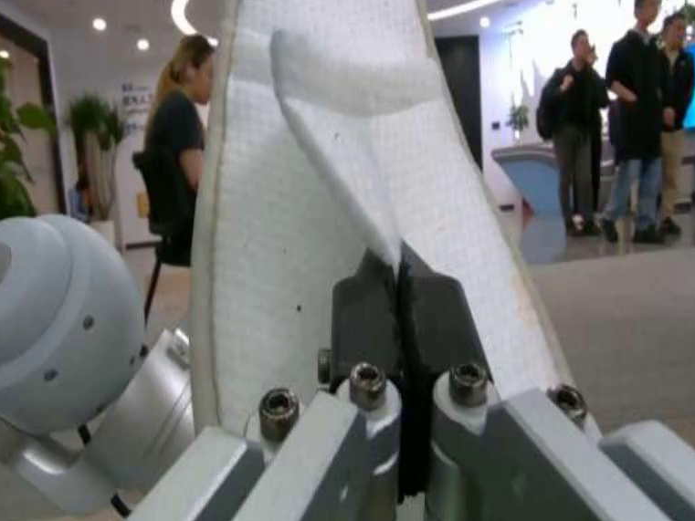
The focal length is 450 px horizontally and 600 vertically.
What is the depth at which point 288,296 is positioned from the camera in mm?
151

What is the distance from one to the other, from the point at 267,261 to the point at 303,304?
0.018 metres

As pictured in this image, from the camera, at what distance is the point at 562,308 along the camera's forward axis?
2359mm

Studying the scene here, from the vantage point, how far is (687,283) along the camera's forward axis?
251.8 centimetres

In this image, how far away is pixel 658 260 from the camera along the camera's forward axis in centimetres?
314.3

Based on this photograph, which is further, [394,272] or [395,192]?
[395,192]

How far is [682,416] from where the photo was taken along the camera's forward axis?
1.250 meters

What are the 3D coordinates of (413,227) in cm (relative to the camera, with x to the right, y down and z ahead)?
(2.5, -0.9, 16.6)

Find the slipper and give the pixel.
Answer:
(321, 170)

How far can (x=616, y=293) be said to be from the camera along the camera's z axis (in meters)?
2.497

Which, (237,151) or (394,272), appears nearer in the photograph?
(394,272)

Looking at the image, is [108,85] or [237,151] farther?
[108,85]

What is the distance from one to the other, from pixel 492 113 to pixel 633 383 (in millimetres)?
4731

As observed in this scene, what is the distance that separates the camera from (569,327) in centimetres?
206.9

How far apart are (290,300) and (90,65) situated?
22.244 feet

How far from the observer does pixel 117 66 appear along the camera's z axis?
5.782 m

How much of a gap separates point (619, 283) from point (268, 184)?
3.070 metres

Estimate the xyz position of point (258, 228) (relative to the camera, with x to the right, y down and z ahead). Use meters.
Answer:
(-0.032, -0.008, 0.157)
